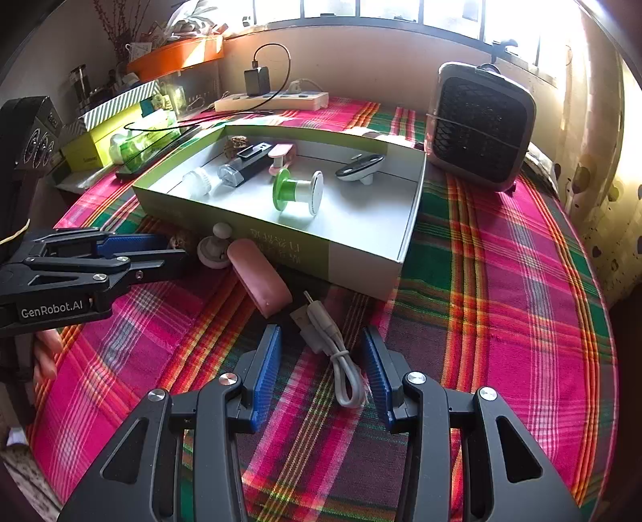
- Does the pink case near x=259, y=278 measure narrower than 45mm? True or false?
- True.
- Using the wrist camera's axes, express the position of the pink case near x=259, y=278 relative to the plaid cloth near x=496, y=301 as left/right, up/down and forward/back distances. A rough figure will do.
- Left 153mm, up 18mm, back 10mm.
